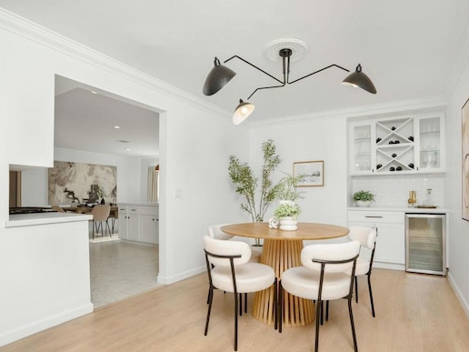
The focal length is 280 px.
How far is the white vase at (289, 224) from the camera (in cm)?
269.7
